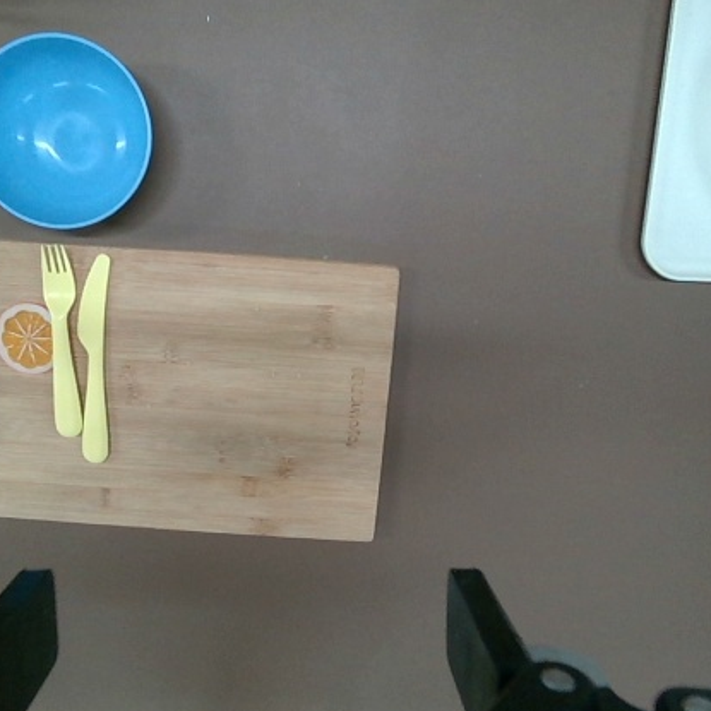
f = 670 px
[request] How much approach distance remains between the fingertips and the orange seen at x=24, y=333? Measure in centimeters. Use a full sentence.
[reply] The orange seen at x=24, y=333 lies ahead of the gripper tips, along the gripper axis, by 37.3 cm.
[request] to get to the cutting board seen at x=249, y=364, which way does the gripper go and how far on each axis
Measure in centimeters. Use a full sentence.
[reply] The displacement from the fingertips to the cutting board in the end-effector frame is 2.8 cm left, 0.4 cm up and 37.9 cm forward.
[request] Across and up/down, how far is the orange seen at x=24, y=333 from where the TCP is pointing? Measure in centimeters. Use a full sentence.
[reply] The gripper is lined up with the orange seen at x=24, y=333 once it moves 20.8 cm left and 3.0 cm up.
